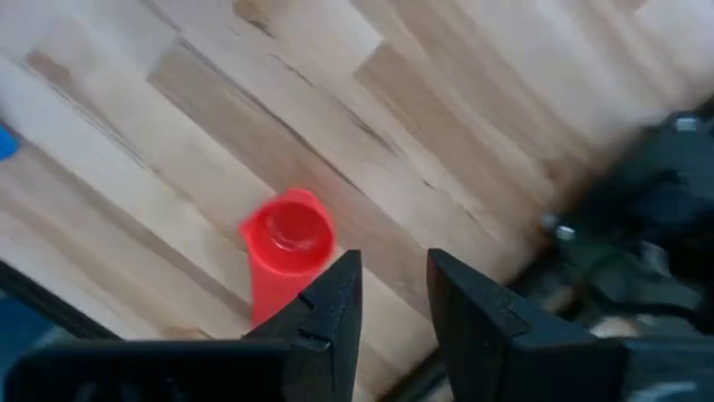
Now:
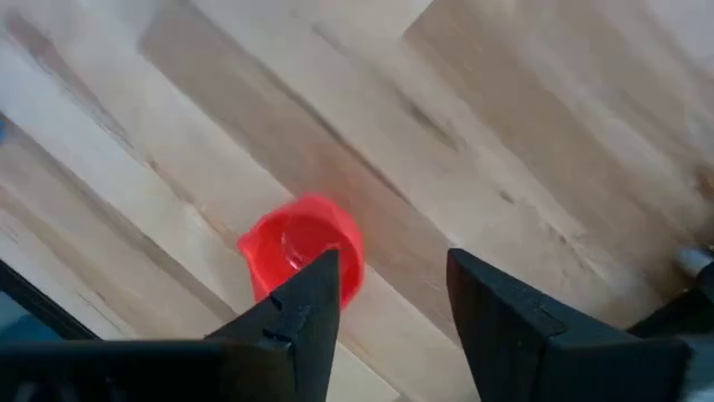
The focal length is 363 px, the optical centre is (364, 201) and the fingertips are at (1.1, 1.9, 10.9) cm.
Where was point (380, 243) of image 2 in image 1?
[342, 224]
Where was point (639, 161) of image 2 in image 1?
[512, 158]
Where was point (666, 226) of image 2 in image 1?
[531, 200]
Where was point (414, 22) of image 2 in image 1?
[361, 68]
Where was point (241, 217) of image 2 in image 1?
[234, 211]
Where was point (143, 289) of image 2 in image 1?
[146, 279]
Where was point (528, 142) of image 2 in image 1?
[441, 146]
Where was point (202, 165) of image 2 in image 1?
[200, 171]
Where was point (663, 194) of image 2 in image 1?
[528, 180]
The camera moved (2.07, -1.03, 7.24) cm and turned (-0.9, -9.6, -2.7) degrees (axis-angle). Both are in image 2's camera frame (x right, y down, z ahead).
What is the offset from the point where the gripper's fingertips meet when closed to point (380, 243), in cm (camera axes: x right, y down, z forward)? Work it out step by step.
In image 1: (342, 224)
Lens distortion: small
Without the rotation = (342, 224) rotated by (0.9, 9.6, 2.7) degrees = (402, 219)
Parallax in y = 219 - 243 = -24 px
Pixels from centre = 219 - 201 = 18 px
Depth = (focal length * move down - pixels from centre * move ahead) / parallax = (363 * (-1.03) - 18 * 7.24) / (-24) = (-373.89 - 130.32) / (-24) = -504.21 / (-24) = 21.0 cm
Right of the camera = (x - centre x) * depth / focal length = (380 - 364) * 21.0 / 363 = 0.9 cm
Down from the camera = (y - centre y) * depth / focal length = (243 - 201) * 21.0 / 363 = 2.4 cm
Offset = (right, down, depth) - fingertips = (0.9, 2.4, 21.0) - (1.1, 1.9, 10.9) = (-0.2, 0.5, 10.1) cm
Would closing now pinch that exact spot? no
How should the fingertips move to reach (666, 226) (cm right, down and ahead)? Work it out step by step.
In image 1: (531, 200)
Lens distortion: small
Without the rotation = (531, 200) rotated by (0.9, 9.6, 2.7) degrees = (612, 204)
Parallax in x = 612 - 666 = -54 px
Pixels from centre = 612 - 364 = 248 px
Depth = (focal length * move right - pixels from centre * move ahead) / parallax = (363 * 2.07 - 248 * 7.24) / (-54) = (751.41 - 1795.52) / (-54) = -1044.11 / (-54) = 19.3 cm
Right of the camera ~ 16.3 cm
Down from the camera ~ 1.3 cm
Offset = (right, down, depth) - fingertips = (16.3, 1.3, 19.3) - (1.1, 1.9, 10.9) = (15.2, -0.6, 8.4) cm
Would closing now pinch that exact spot? no
